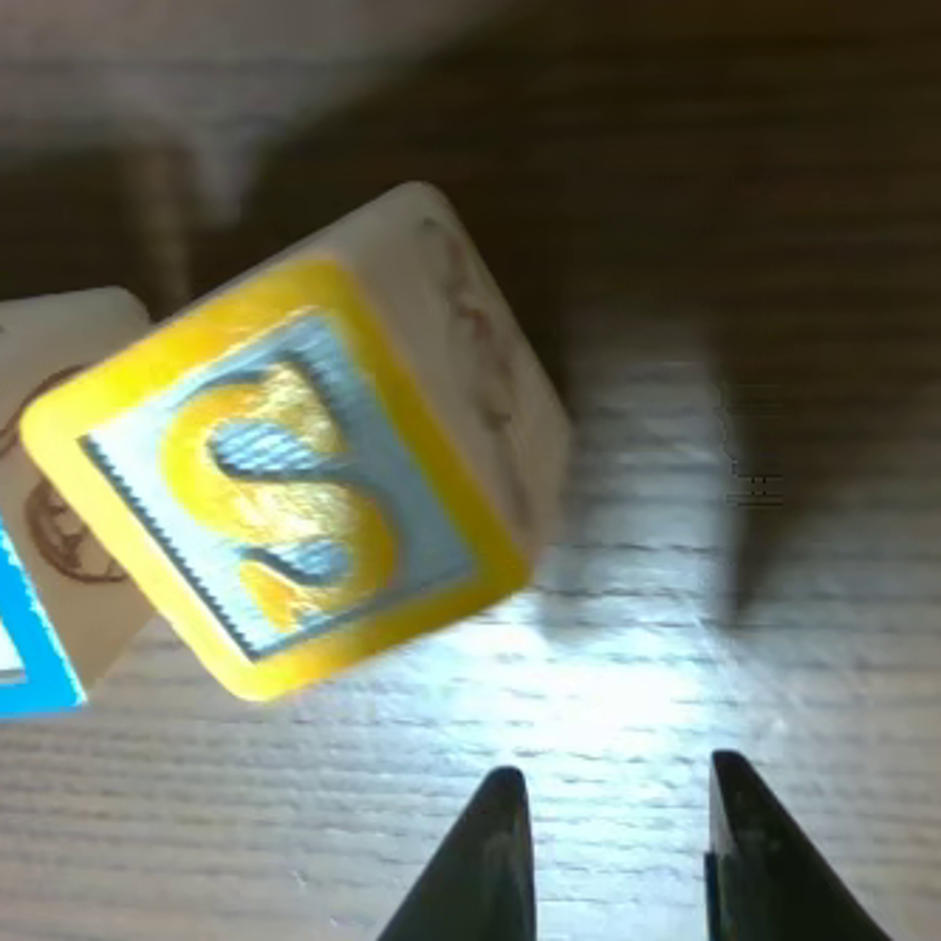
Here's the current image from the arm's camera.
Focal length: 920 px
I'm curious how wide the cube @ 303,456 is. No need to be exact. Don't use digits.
four centimetres
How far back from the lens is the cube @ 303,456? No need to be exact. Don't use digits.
seven centimetres
